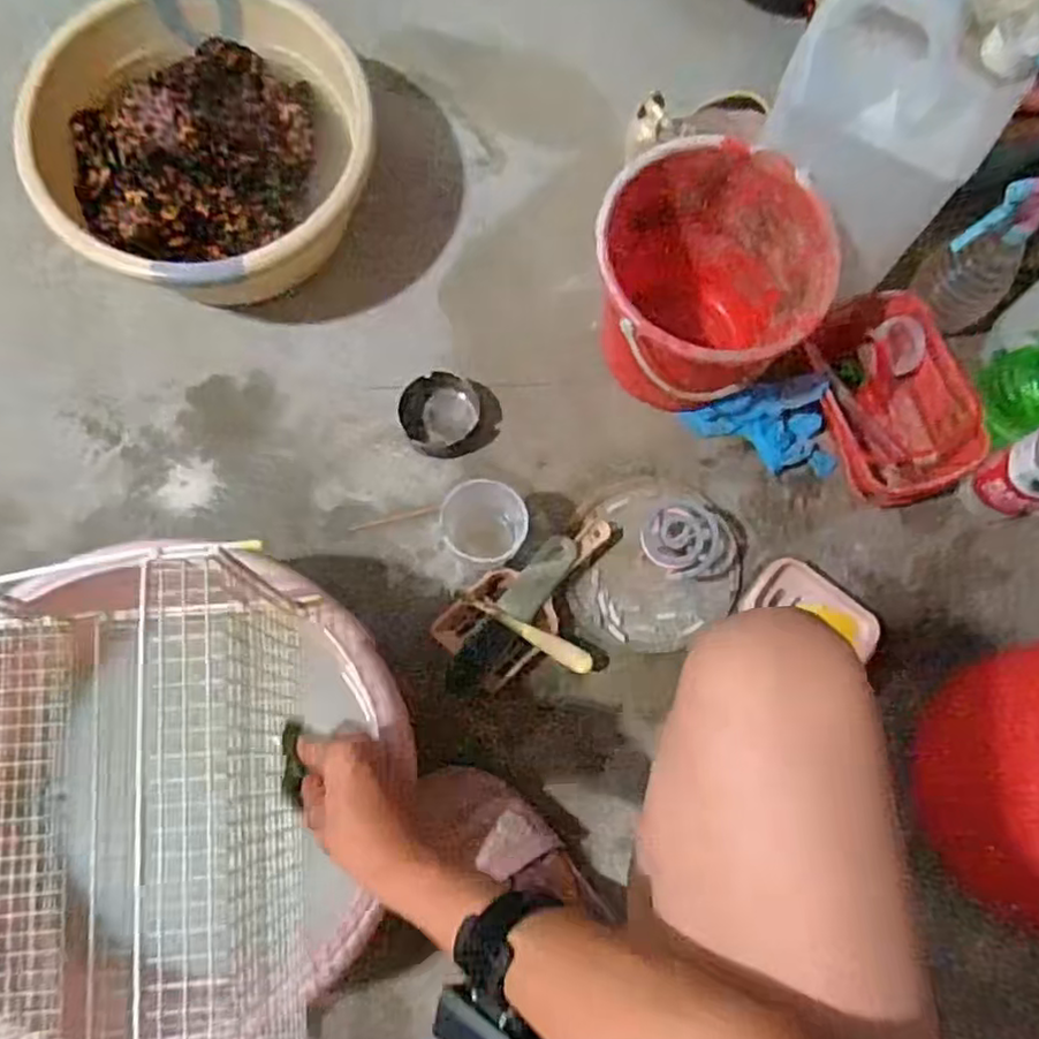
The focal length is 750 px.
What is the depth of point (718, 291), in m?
0.620
